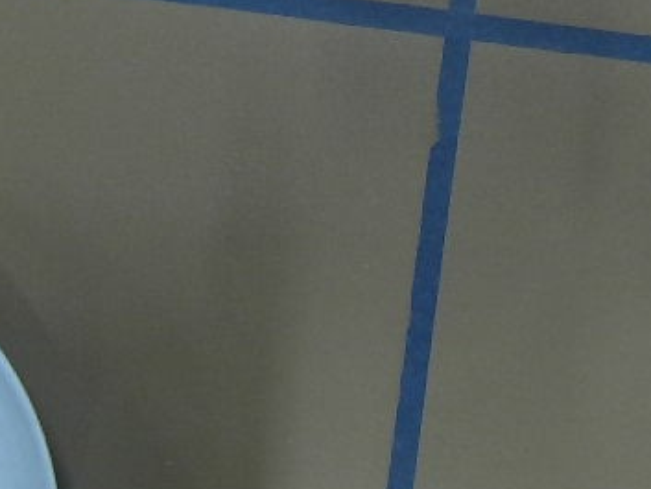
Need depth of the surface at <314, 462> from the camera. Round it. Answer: 32 centimeters
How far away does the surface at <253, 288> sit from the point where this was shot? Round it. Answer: 32 centimeters
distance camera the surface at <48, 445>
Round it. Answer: 32 centimeters
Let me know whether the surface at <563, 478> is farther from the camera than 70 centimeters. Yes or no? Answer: No
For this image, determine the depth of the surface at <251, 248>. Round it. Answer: 32 centimeters
